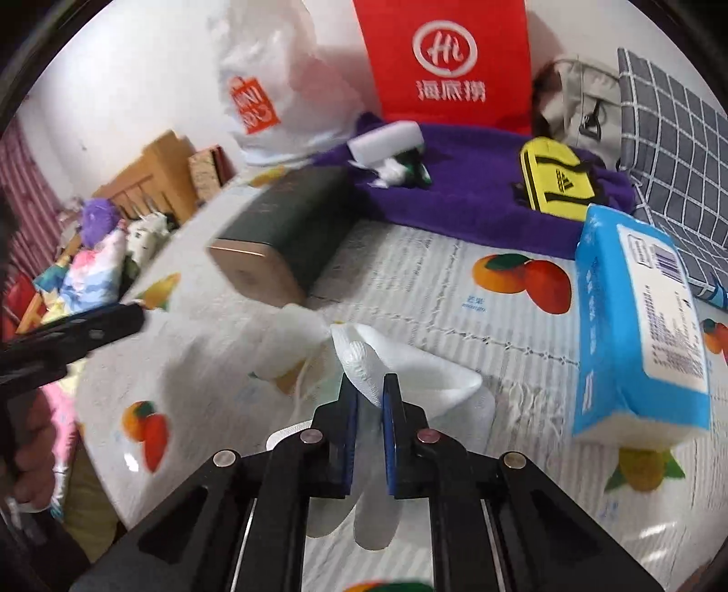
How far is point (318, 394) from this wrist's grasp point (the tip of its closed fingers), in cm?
5.3

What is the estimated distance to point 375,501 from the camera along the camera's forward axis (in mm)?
115

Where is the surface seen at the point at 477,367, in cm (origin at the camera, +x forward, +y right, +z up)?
(16.1, 6.7, -3.5)

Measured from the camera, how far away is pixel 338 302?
0.214m

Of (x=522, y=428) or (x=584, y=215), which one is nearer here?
(x=522, y=428)

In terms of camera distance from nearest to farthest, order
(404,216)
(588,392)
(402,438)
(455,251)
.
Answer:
(402,438) < (588,392) < (455,251) < (404,216)

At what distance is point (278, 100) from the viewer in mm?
297

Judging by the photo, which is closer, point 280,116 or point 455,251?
point 455,251

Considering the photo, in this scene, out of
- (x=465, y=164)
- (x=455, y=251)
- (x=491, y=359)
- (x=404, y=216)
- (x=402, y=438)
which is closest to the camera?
(x=402, y=438)

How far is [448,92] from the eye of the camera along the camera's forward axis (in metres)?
0.286

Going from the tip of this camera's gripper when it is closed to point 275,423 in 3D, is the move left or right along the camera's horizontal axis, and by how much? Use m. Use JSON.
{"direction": "left", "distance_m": 0.061}

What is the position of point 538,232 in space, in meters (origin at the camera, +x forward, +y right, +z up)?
(0.191, 0.136, 0.063)

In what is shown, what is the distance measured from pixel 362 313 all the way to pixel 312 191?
0.341ft

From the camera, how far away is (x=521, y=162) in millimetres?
221

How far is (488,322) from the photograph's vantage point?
7.02 inches

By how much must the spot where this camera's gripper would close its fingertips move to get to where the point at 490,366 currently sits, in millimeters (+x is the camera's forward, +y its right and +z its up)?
(31, 73, 2)

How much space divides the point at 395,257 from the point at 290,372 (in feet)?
0.404

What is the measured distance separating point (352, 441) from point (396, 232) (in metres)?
0.205

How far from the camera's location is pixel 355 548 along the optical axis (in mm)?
109

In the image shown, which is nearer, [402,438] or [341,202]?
[402,438]

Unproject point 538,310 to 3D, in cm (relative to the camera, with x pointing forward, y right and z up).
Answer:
(17.5, 12.0, 0.0)

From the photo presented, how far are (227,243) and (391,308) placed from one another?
131 mm

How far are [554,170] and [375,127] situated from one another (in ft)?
0.893

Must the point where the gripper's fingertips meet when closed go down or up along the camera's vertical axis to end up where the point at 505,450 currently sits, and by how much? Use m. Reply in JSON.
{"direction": "down", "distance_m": 0.040}

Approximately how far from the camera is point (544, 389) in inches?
5.59

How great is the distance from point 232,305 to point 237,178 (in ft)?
1.117

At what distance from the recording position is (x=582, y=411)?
0.114 m
